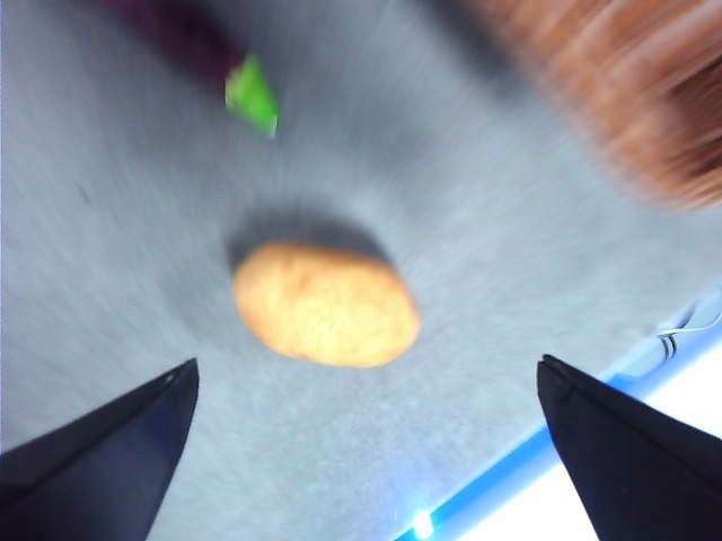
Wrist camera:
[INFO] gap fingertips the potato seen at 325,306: 3.9 in
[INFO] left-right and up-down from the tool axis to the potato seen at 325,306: left: 0.8 in; down: 0.9 in
